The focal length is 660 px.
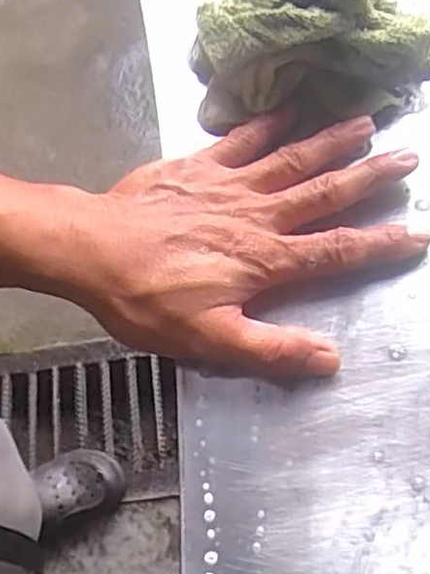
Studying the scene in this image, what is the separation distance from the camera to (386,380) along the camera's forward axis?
311mm

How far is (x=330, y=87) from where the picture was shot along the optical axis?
35.9cm

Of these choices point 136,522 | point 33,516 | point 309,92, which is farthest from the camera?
point 136,522

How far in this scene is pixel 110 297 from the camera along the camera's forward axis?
1.006 feet

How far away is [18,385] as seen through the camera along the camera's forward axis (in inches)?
51.53

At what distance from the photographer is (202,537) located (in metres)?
0.297

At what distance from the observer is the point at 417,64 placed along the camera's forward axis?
361mm

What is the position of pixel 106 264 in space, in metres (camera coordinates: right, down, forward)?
(-0.049, -0.010, 0.304)

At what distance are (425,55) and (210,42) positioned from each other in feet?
0.398

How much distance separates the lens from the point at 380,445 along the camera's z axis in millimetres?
300

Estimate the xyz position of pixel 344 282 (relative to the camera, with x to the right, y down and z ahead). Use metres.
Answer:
(0.065, -0.002, 0.328)

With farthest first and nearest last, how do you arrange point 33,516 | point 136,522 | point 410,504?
point 136,522, point 33,516, point 410,504

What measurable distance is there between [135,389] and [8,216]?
1012 millimetres

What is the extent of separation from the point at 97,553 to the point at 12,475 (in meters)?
0.452

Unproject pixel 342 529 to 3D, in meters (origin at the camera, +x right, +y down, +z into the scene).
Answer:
(0.055, 0.105, 0.290)

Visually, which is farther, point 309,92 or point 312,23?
point 309,92

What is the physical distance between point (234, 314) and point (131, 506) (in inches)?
38.10

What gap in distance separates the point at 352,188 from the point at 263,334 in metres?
0.088

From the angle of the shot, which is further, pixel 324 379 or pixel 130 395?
pixel 130 395

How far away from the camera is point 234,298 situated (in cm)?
30.8

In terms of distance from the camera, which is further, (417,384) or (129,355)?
(129,355)

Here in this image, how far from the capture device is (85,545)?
1176mm

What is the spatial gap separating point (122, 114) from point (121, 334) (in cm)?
128.2
